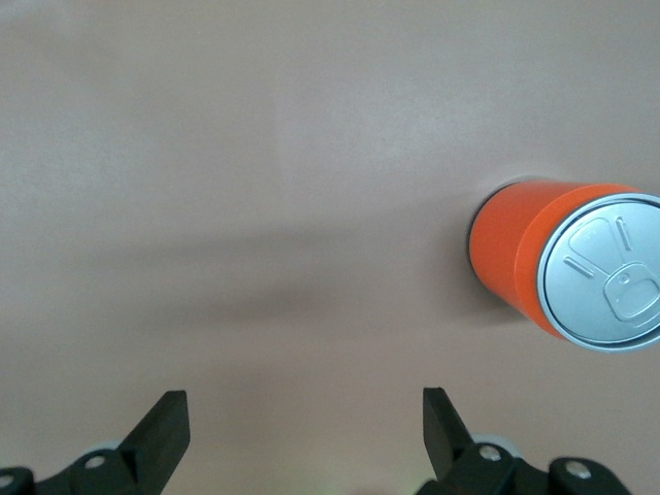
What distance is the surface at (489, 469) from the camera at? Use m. 0.103 metres
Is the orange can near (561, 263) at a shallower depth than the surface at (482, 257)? yes
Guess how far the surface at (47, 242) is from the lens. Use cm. 62.3 centimetres
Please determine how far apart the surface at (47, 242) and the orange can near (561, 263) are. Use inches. 28.2 inches
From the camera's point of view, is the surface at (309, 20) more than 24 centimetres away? yes
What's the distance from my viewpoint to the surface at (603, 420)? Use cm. 64.4 centimetres
